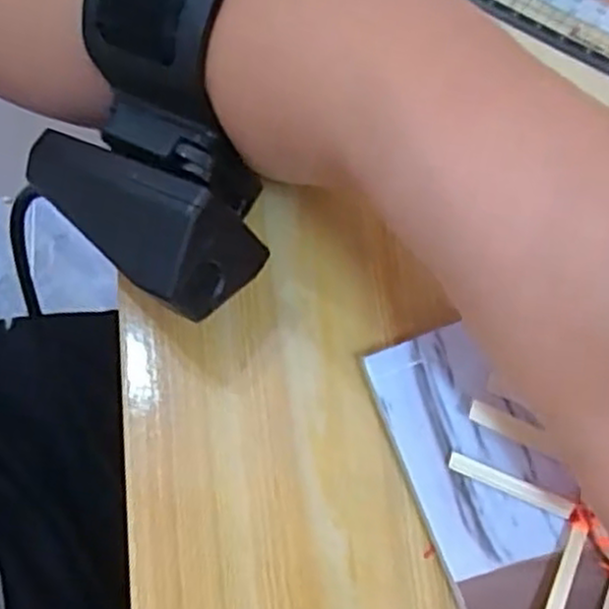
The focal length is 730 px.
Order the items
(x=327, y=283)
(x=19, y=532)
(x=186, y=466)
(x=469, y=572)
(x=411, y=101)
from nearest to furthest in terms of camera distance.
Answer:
(x=411, y=101) → (x=469, y=572) → (x=186, y=466) → (x=327, y=283) → (x=19, y=532)

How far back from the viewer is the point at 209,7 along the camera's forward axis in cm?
17.4

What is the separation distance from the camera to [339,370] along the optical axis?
22.3 centimetres

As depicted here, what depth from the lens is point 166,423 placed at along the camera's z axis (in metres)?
0.221

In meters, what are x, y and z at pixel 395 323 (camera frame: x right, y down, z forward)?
(0.030, 0.007, 0.234)

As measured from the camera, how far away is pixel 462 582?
19.0 cm

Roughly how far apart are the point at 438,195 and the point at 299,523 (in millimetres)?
108

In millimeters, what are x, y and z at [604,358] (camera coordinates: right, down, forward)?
(61, 11, 143)

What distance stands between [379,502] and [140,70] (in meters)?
0.132

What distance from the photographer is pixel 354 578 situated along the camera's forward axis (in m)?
0.201

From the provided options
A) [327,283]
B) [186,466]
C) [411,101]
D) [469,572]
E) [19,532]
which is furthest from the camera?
[19,532]

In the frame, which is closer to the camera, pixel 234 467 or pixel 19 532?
pixel 234 467

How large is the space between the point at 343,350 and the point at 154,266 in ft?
0.219

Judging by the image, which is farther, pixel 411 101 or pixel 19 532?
pixel 19 532

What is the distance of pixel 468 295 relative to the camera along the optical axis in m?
0.154

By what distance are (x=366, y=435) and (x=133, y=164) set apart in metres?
0.100

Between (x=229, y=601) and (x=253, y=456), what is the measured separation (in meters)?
0.040

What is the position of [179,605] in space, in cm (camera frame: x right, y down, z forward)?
(-3.4, 8.4, 19.9)

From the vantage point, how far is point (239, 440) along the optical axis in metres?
0.216

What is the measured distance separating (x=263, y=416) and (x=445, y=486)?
58mm

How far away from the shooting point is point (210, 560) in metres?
0.203

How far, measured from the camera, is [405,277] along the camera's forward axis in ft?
0.783

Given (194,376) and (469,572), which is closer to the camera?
(469,572)
